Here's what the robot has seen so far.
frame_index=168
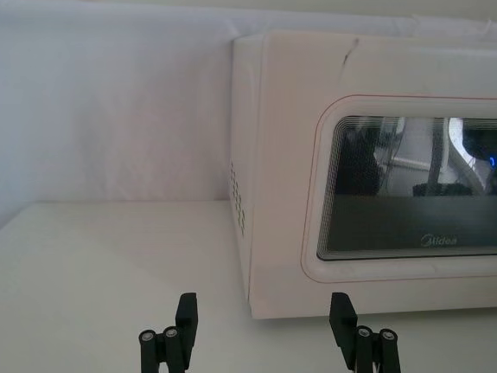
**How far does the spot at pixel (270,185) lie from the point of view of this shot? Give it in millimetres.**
around 261 millimeters

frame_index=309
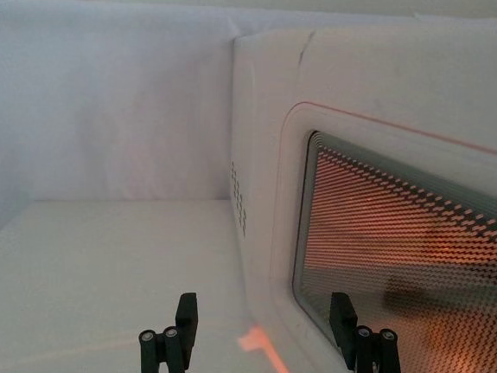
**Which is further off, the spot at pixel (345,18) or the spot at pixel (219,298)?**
the spot at pixel (345,18)

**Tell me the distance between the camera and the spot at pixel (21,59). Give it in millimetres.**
around 469 millimeters

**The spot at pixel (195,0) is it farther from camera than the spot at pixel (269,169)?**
yes

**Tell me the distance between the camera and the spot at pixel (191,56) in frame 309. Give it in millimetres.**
around 490 millimeters

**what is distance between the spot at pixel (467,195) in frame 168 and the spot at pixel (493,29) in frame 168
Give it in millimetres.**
around 395 millimeters

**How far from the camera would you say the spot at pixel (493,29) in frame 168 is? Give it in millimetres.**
around 534 millimeters

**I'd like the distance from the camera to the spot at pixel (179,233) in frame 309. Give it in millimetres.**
around 483 millimeters

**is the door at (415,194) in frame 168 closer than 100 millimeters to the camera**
no

